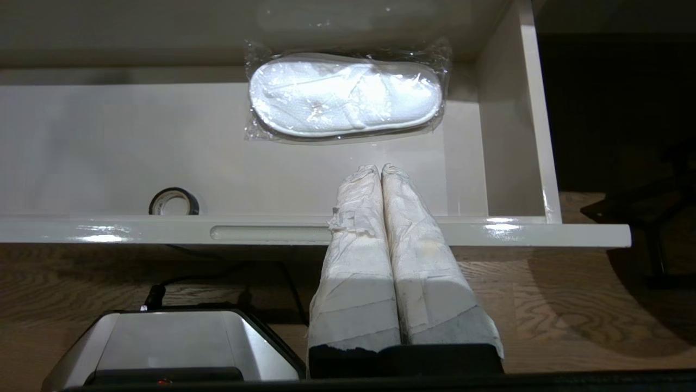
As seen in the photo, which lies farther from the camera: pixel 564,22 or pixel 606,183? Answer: pixel 606,183
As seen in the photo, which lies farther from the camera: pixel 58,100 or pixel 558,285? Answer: pixel 558,285
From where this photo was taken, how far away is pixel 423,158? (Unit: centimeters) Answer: 51.4 cm
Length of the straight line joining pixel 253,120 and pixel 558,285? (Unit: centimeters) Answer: 78.8 cm
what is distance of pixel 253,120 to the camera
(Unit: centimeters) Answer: 52.9 cm
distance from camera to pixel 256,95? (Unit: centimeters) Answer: 50.4 cm
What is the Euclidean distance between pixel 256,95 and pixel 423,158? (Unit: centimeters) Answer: 25.7 cm
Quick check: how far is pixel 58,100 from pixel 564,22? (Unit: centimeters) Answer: 80.1 cm
